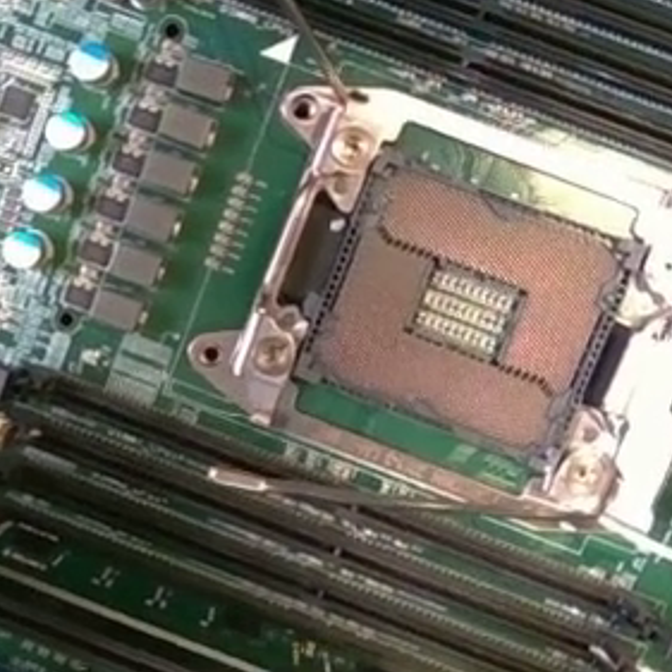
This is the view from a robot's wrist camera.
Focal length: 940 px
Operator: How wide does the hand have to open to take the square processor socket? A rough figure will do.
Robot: 58 millimetres
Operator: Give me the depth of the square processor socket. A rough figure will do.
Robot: 202 millimetres
